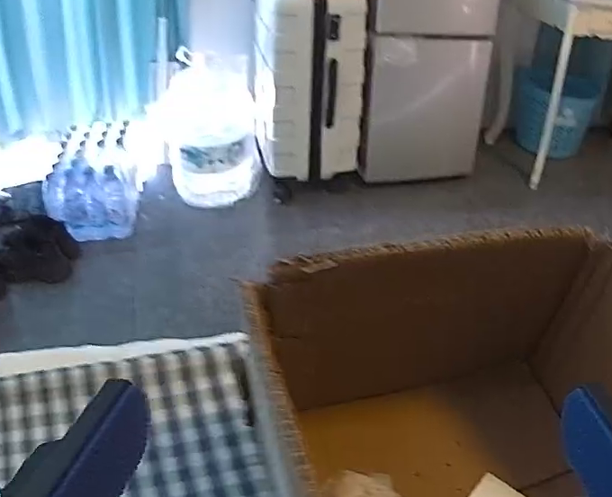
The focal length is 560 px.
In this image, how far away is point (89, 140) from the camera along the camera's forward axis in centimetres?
161.4

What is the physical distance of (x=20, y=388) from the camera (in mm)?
376

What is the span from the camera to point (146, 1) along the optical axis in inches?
67.12

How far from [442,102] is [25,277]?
1333mm

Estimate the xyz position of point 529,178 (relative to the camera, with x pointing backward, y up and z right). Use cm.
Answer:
(-188.1, 25.3, 80.3)

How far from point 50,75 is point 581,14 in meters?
1.806

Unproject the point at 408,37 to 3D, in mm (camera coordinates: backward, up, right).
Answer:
(-1506, 611, 288)

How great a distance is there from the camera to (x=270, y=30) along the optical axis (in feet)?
4.806

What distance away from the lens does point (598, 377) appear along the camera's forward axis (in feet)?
1.097

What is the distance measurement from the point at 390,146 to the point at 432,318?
4.688 ft

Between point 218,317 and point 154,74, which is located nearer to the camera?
point 218,317

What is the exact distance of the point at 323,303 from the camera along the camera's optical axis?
304 mm

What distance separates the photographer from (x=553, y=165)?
1954mm

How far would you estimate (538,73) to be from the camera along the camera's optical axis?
189.8 centimetres

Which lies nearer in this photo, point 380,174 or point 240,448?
point 240,448

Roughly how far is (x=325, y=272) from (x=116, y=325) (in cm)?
110.7

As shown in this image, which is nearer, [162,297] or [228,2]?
[162,297]

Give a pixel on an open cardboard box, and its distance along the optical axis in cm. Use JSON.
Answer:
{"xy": [430, 311], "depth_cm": 33.5}
